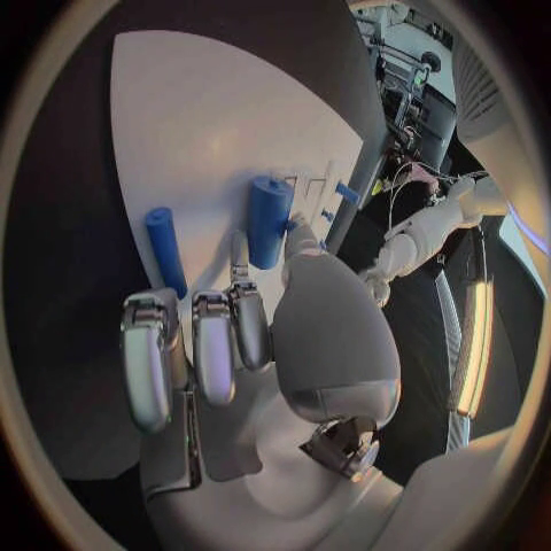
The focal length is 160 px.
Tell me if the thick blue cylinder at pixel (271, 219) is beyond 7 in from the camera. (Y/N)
N
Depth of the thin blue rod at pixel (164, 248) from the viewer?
6.7 cm
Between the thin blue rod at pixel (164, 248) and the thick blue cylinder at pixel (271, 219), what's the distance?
7.4 cm
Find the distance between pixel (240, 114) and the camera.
7.4 cm
